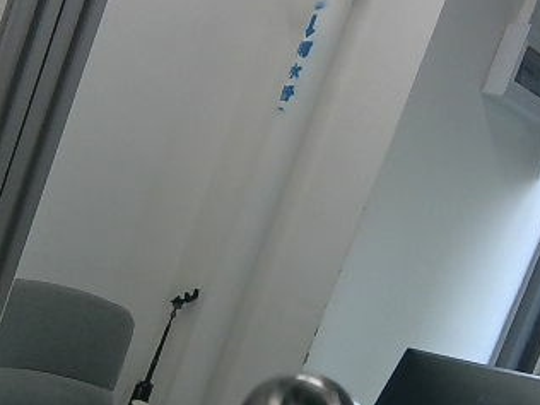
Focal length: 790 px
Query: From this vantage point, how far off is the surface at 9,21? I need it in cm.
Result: 50.0 centimeters, roughly.
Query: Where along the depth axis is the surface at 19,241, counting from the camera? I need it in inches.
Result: Looks like 21.0 inches.
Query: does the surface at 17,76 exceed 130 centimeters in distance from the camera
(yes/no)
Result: no
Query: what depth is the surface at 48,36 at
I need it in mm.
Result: Approximately 507 millimeters.
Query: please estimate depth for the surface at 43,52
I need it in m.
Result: 0.508 meters or so.
